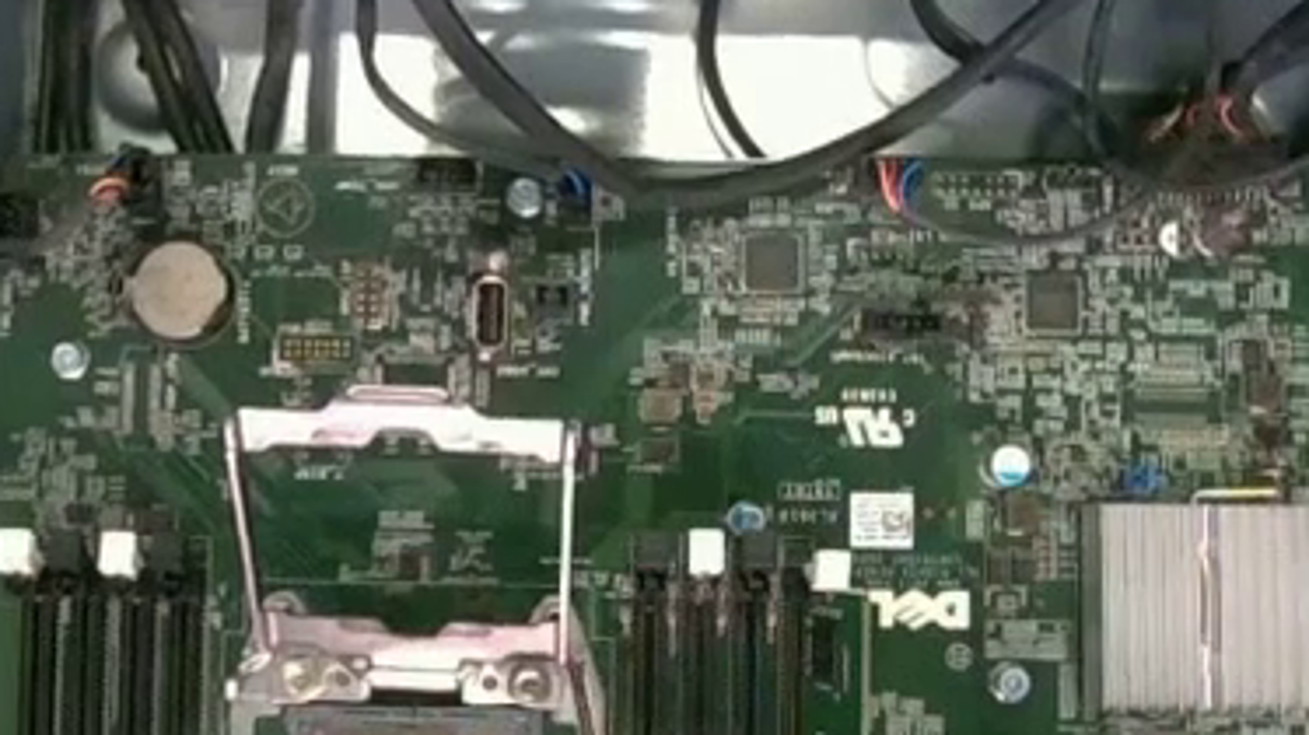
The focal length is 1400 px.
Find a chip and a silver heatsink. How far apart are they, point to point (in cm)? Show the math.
Chip: at (775, 250), depth ≈ 28.9 cm
Silver heatsink: at (1202, 596), depth ≈ 27.3 cm
Difference in the image plane ≈ 10.8 cm
Depth difference = 28.9 - 27.3 = 1.6 cm
Distance = √(difference in the image plane² + depth difference²) = √(10.8² + 1.6²) = 10.9 cm
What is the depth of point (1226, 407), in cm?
28.5
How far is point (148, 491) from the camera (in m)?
0.287
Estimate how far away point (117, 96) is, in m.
0.309
